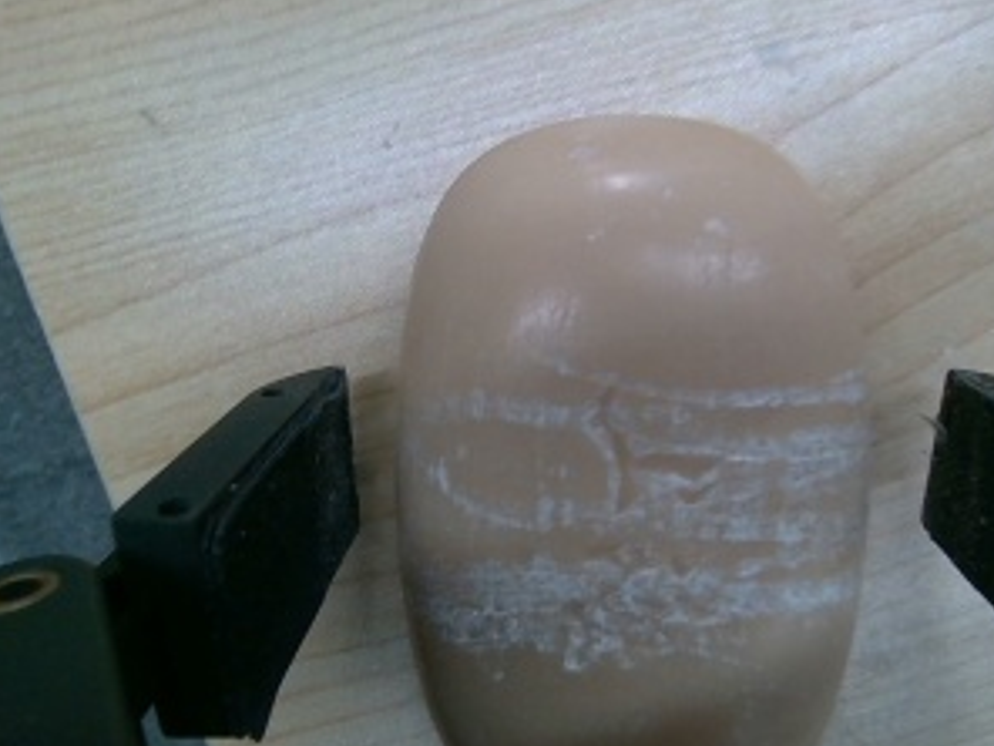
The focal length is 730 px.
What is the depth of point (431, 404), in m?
0.078
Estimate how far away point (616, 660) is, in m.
0.077
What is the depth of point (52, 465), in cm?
77.0
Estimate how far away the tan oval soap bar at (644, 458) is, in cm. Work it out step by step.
Physical size ≈ 5.2 cm
Edges: (401, 458), (868, 458)
Apparent size = 868 − 401 = 467 px
Distance = focal length × physical size ÷ apparent size = 730 × 5.2 ÷ 467 = 8.1 cm
